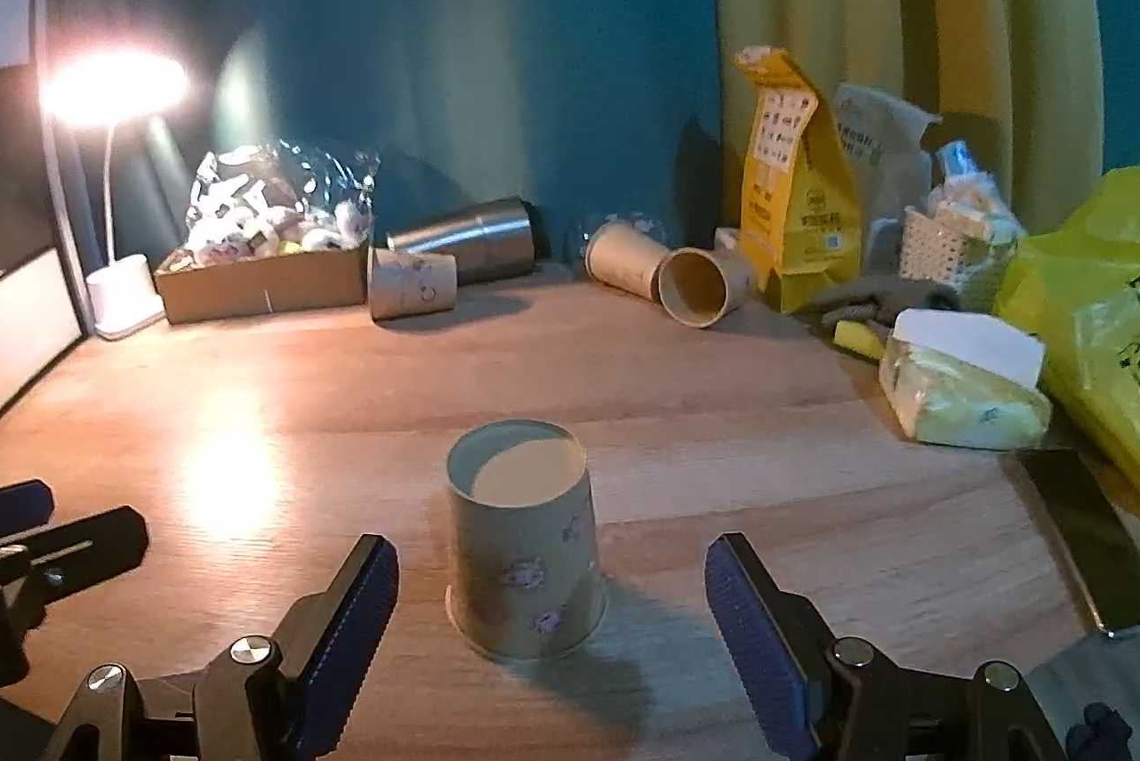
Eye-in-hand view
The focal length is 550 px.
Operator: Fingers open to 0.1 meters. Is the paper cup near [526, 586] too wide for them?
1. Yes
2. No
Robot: 2
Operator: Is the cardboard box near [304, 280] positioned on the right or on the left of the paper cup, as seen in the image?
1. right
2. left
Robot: 2
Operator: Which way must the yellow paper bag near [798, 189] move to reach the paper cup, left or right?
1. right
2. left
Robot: 2
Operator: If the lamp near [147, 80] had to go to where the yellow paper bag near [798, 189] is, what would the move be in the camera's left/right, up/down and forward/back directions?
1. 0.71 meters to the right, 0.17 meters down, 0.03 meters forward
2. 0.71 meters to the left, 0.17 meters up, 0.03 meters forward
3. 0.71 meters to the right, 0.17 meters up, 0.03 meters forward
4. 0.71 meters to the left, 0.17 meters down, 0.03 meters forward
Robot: 1
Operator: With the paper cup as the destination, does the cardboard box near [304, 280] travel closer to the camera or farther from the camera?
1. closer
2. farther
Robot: 1
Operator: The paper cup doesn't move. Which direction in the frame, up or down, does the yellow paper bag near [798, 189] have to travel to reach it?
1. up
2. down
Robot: 2
